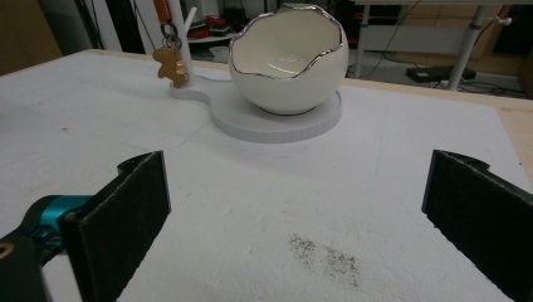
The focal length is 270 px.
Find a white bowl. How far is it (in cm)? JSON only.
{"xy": [289, 47], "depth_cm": 34.5}
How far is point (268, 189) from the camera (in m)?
0.241
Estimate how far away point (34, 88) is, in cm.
45.7
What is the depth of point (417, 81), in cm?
195.6
